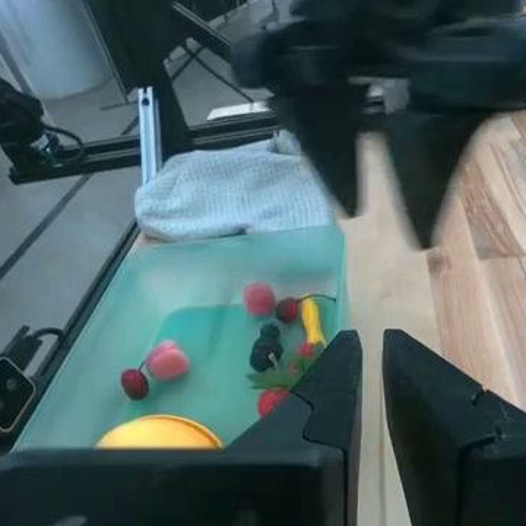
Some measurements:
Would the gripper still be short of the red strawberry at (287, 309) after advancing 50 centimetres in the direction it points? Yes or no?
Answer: no
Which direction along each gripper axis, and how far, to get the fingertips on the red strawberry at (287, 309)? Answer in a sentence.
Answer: In the end effector's own frame, reaching the red strawberry at (287, 309) takes a move of 42 millimetres to the left, 113 millimetres down and 252 millimetres forward.
